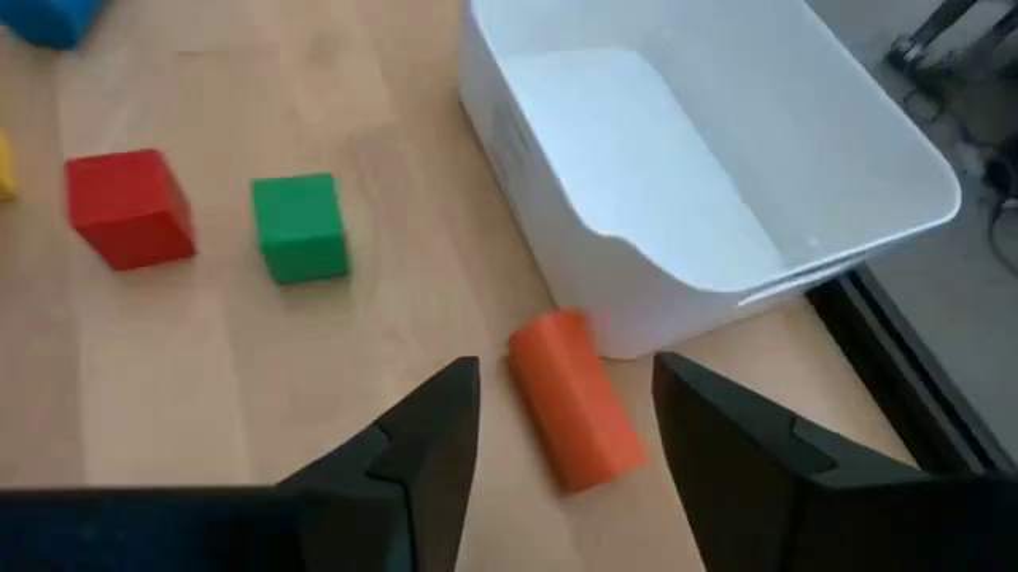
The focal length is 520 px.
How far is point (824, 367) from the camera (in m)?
0.237
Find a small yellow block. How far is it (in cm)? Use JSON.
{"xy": [5, 145], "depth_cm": 20.2}
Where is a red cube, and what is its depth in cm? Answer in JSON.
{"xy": [129, 208], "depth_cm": 17.3}
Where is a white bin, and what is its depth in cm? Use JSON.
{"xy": [716, 166], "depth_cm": 27.6}
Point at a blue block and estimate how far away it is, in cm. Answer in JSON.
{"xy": [51, 23], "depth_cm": 22.0}
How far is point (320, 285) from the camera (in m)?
0.206
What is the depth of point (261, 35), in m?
0.261
